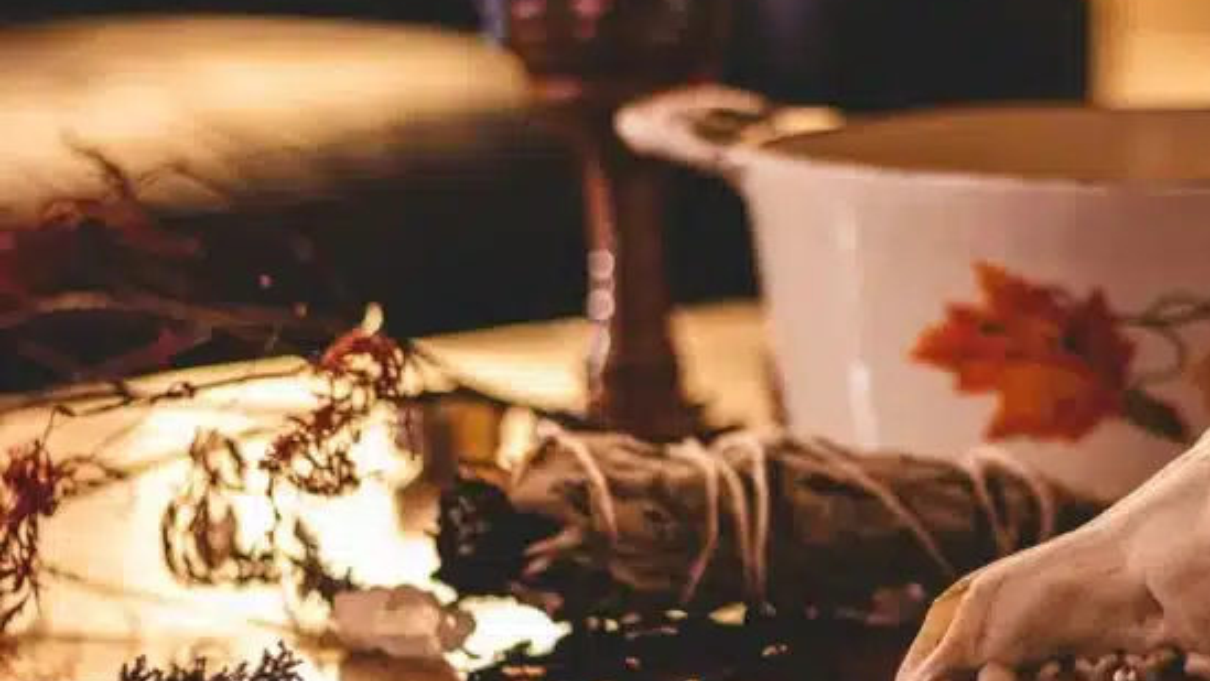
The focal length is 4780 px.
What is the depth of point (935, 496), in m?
1.145
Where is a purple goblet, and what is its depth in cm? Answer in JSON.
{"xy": [605, 12], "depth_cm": 140.0}
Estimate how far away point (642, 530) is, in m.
1.129
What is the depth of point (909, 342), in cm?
120.7
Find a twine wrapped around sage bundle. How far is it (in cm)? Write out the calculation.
Position in the image: (741, 523)
Endpoints: (439, 530), (1103, 505)
Apparent size = √((1103 − 439)² + (530 − 505)²) = 664 px
Actual size ≈ 15.8 cm
Depth = focal length × actual size / apparent size = 4780 × 15.8 / 664 = 113.7 cm
